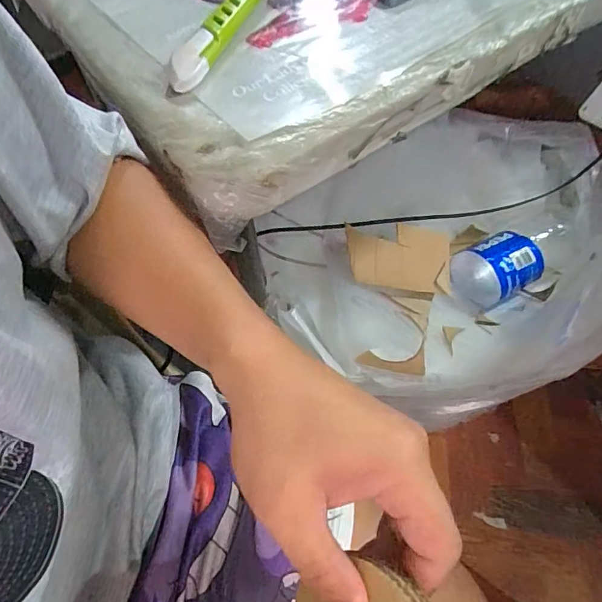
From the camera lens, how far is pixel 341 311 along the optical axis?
21.97 inches

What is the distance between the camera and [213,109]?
0.32 metres

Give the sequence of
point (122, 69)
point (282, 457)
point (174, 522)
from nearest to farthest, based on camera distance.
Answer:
point (282, 457) → point (174, 522) → point (122, 69)

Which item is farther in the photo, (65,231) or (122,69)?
(122,69)

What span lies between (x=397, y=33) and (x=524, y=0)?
104mm

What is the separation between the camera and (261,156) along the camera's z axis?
288mm

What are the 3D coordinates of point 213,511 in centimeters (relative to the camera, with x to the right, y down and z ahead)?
(-6.4, 15.3, 32.6)

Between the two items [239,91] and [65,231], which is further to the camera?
[239,91]

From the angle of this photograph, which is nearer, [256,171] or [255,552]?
[256,171]

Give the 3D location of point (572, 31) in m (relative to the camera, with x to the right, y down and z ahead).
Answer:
(0.230, -0.230, 0.391)

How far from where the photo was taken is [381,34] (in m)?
0.37

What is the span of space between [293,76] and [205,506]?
1.077ft

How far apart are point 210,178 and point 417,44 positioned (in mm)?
200

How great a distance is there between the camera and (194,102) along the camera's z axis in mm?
323

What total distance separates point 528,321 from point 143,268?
49.4 cm

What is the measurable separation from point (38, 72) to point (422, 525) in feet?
0.92

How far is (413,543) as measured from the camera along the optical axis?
0.19 metres

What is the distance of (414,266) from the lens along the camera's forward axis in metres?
0.60

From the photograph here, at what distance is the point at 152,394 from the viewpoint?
358 millimetres

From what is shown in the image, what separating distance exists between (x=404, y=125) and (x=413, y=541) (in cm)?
27.9

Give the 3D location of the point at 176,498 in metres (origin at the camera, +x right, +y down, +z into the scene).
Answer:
(-0.090, 0.143, 0.324)

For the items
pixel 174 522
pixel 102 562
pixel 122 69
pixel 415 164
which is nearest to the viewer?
pixel 102 562

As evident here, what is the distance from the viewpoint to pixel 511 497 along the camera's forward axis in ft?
2.91
